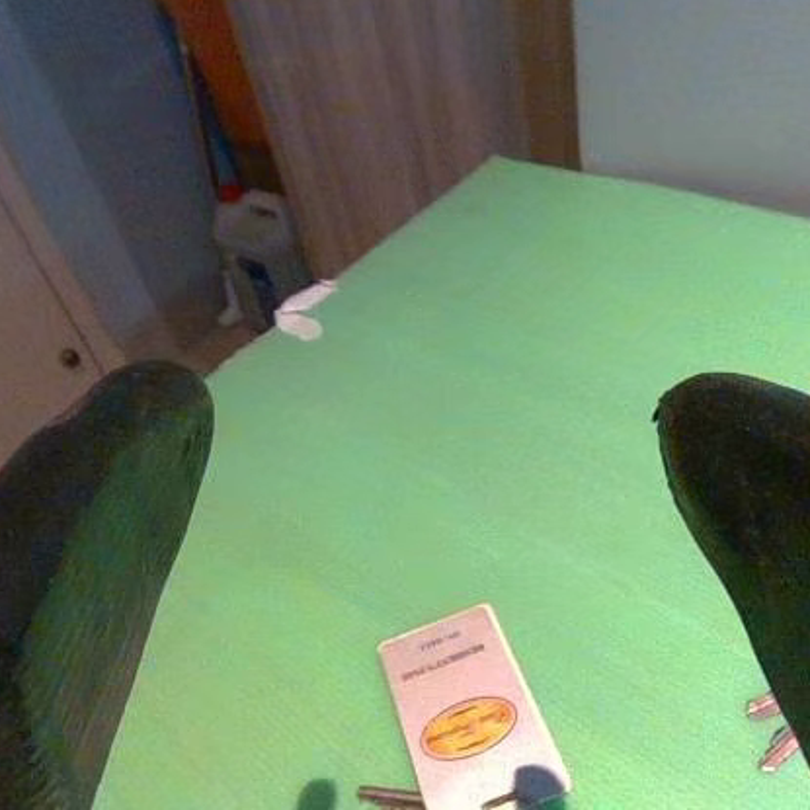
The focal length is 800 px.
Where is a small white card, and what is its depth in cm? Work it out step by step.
Position in the image: (469, 730)
Endpoints: (407, 743), (531, 695)
Apparent span = √((531 - 407)² + (743 - 695)²) = 133 px
True span ≈ 5.0 cm
Depth = focal length · true span / apparent span = 800 · 5.0 / 133 = 30.1 cm
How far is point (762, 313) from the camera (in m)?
0.435
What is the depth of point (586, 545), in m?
0.346
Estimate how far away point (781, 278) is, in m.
0.453
